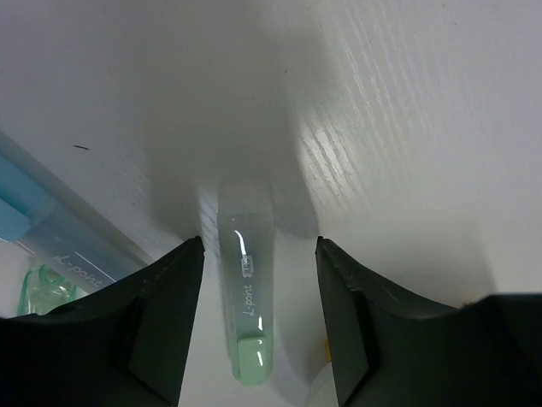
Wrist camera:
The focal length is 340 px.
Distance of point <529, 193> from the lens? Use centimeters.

15.9

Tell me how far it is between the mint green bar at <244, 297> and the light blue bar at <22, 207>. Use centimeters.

9.8

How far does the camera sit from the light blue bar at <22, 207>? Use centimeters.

11.8

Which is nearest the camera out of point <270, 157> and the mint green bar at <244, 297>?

point <270, 157>

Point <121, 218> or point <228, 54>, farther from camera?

point <121, 218>

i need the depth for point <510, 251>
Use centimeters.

17.9

